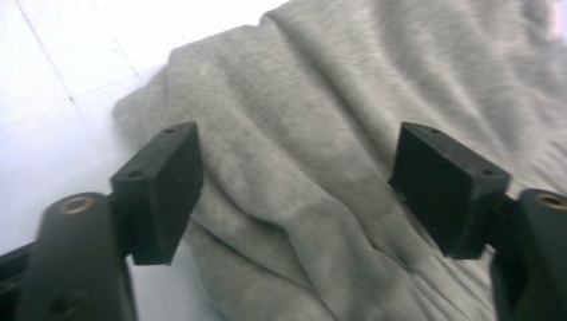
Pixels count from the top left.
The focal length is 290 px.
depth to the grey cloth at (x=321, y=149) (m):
0.11
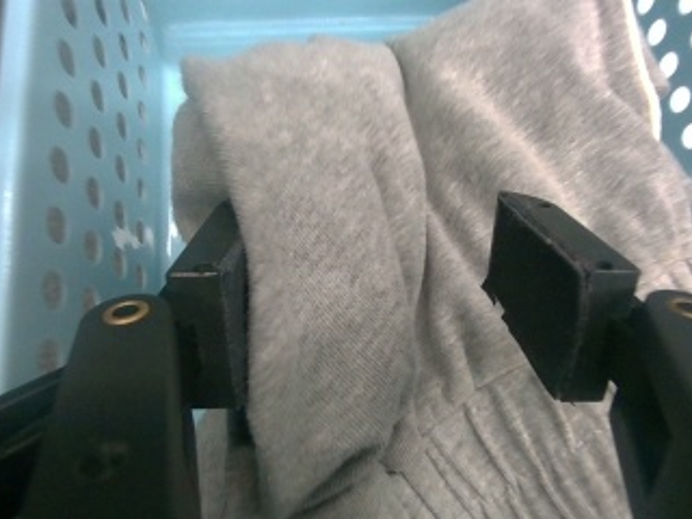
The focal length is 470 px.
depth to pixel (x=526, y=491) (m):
0.11
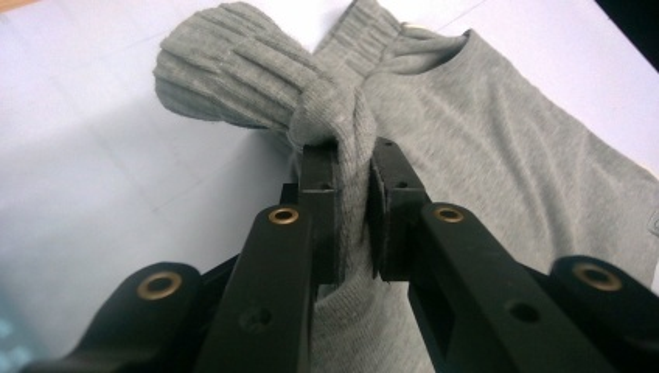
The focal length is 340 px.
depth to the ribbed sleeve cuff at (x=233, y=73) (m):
0.10
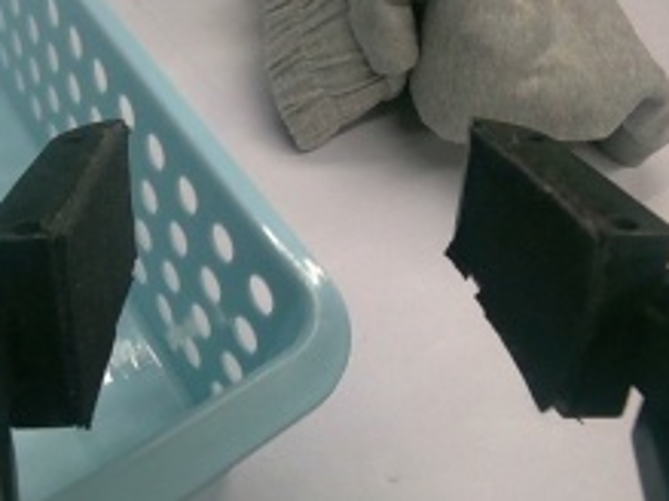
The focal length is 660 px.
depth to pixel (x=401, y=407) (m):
0.21
